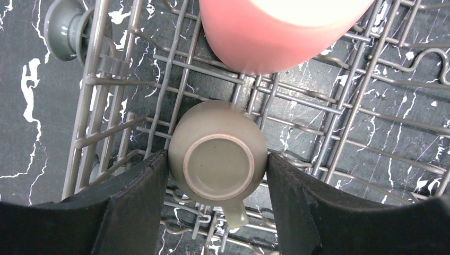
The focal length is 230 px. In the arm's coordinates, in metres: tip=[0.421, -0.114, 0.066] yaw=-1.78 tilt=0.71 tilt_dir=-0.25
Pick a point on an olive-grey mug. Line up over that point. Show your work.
Olive-grey mug: at (217, 165)
Going straight down, the gripper lands at: (217, 156)
Offset right in the image ≈ 0.001 m
Offset up in the image ≈ 0.001 m
Image right, in the arm's axes = (cos(yaw), sin(yaw)) = (cos(-1.78), sin(-1.78)) = (-0.208, -0.978)
Image up, in the arm's axes = (-sin(yaw), cos(yaw)) = (0.978, -0.208)
Move = offset right × image right + offset up × image up = 0.001 × (-0.208, -0.978) + 0.001 × (0.978, -0.208) = (0.001, -0.001) m
New position = tip + move = (0.421, -0.114) + (0.001, -0.001) = (0.422, -0.115) m
Length of the move = √(0.001² + (-0.001)²) = 0.001 m
Lined up before moving (within 0.02 m)? 0.001 < 0.02, so yes
